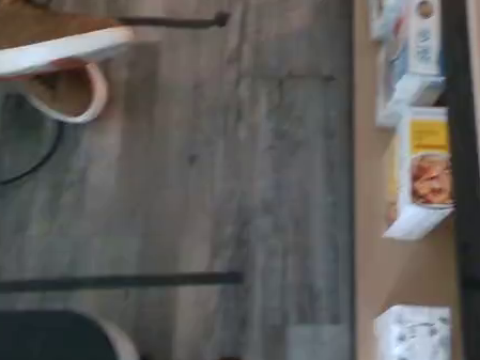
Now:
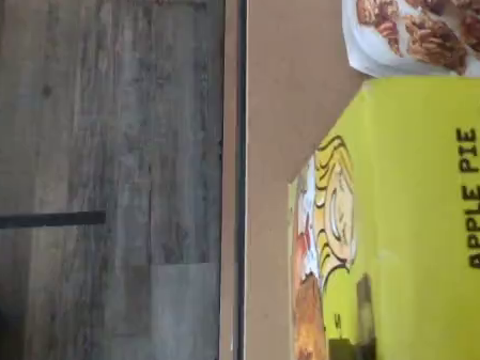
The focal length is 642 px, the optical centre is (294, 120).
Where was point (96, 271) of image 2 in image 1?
[236, 329]
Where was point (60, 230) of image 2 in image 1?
[203, 288]
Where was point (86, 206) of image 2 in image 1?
[225, 267]
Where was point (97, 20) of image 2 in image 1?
[236, 94]
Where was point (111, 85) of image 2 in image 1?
[249, 153]
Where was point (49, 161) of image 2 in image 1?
[194, 223]
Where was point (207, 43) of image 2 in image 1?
[335, 113]
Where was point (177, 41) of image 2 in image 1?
[308, 112]
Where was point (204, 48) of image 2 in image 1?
[332, 118]
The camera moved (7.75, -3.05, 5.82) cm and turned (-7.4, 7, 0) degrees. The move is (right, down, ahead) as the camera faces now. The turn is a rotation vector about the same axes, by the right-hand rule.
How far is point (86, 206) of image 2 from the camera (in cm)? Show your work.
Same point in image 1: (225, 267)
Lens distortion: small
Corrected for the turn = (225, 267) rotated by (7.4, -7, 0) degrees = (146, 184)
Disparity in x = 146 - 86 = 60 px
Pixels from centre = 146 - 294 = -148 px
Depth = (focal length × move right - pixels from centre × move ahead) / disparity = (642 × 7.75 - (-148) × 5.82) / 60 = (4975.5 - (-861.36)) / 60 = 5836.86 / 60 = 97.3 cm
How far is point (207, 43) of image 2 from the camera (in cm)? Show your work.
Same point in image 1: (335, 113)
Lens distortion: small
Corrected for the turn = (335, 113) rotated by (7.4, -7, 0) degrees = (256, 29)
Disparity in x = 256 - 207 = 49 px
Pixels from centre = 256 - 294 = -38 px
Depth = (focal length × move right - pixels from centre × move ahead) / disparity = (642 × 7.75 - (-38) × 5.82) / 49 = (4975.5 - (-221.16)) / 49 = 5196.66 / 49 = 106.1 cm
